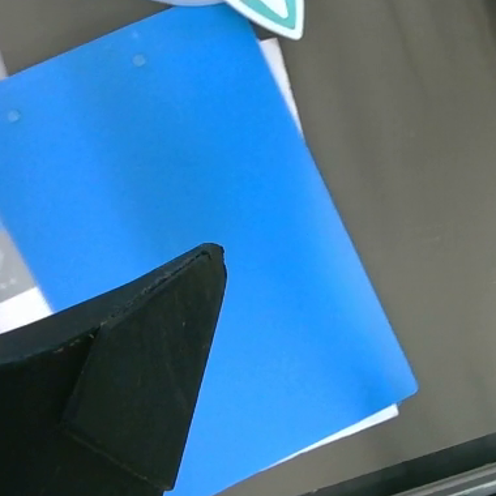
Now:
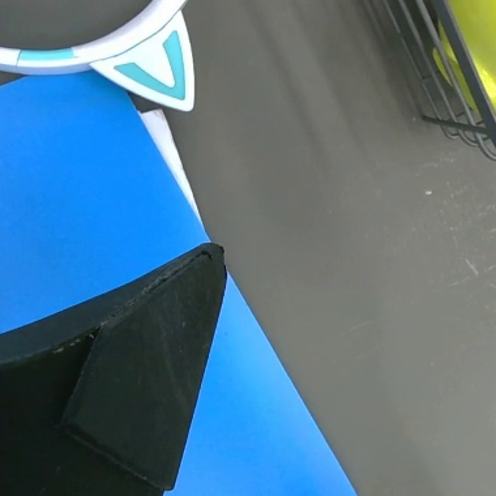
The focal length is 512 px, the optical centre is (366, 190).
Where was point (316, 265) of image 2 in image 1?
[398, 183]
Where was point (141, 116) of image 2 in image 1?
[260, 44]
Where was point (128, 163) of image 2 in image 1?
[248, 82]
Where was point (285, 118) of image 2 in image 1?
[380, 50]
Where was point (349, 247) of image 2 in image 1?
[429, 170]
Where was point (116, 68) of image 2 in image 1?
[242, 1]
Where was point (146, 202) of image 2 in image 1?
[261, 116]
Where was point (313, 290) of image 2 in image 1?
[394, 205]
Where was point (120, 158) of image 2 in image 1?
[242, 78]
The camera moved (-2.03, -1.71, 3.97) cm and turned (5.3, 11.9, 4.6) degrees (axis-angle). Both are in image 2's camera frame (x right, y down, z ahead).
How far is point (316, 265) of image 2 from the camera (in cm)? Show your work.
Match in image 1: (398, 183)
Lens distortion: small
With the camera's turn undone = (398, 183) rotated by (-5.3, -11.9, -4.6) degrees = (292, 232)
Parallax in y = 232 - 265 = -33 px
Pixels from centre = 232 - 190 = 42 px
Depth = (focal length × move down - pixels from centre × move ahead) / parallax = (512 × (-1.71) - 42 × 3.97) / (-33) = (-875.52 - 166.74) / (-33) = -1042.26 / (-33) = 31.6 cm
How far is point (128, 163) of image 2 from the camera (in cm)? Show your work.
Match in image 1: (248, 82)
Lens distortion: small
With the camera's turn undone = (248, 82) rotated by (-5.3, -11.9, -4.6) degrees = (124, 139)
Parallax in y = 139 - 163 = -24 px
Pixels from centre = 139 - 190 = -51 px
Depth = (focal length × move down - pixels from centre × move ahead) / parallax = (512 × (-1.71) - (-51) × 3.97) / (-24) = (-875.52 - (-202.47)) / (-24) = -673.05 / (-24) = 28.0 cm
